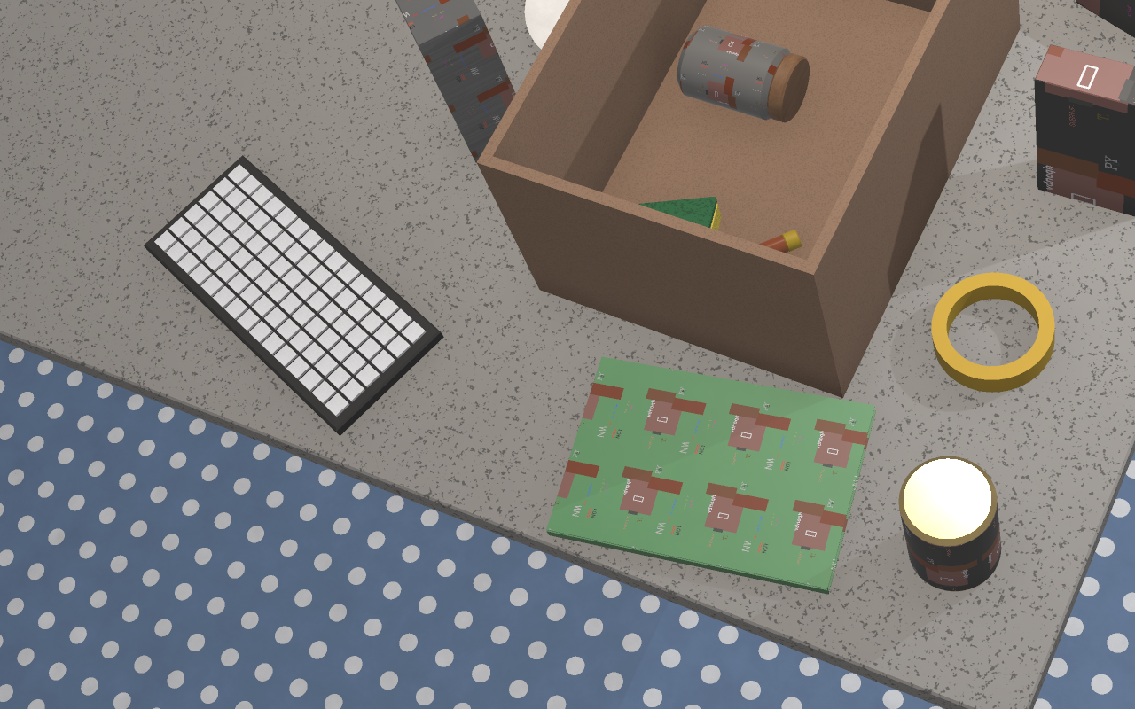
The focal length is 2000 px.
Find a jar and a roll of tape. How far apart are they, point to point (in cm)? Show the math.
Jar: at (743, 74), depth ≈ 179.2 cm
Roll of tape: at (989, 291), depth ≈ 169.9 cm
Offset across the image ≈ 28.1 cm
Depth offset = 179.2 - 169.9 = 9.3 cm
Distance = √(offset across the image² + depth offset²) = √(28.1² + 9.3²) = 29.6 cm
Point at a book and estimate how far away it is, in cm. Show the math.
Location: (714, 473)
Edge pixels: (575, 441), (852, 500)
Size in pixels = √((852 - 575)² + (500 - 441)²) = 283 px
Real size ≈ 24.5 cm
Distance = focal length × real size / size in pixels = 2000 × 24.5 / 283 = 173.1 cm
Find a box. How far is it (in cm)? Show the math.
Location: (462, 65)
Edge pixels: (435, 81), (496, 51)
Size in pixels = √((496 - 435)² + (81 - 51)²) = 68 px
Real size ≈ 6.1 cm
Distance = focal length × real size / size in pixels = 2000 × 6.1 / 68 = 179.4 cm
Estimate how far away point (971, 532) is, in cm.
150.7
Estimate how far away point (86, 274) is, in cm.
193.8
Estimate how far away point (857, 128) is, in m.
1.814
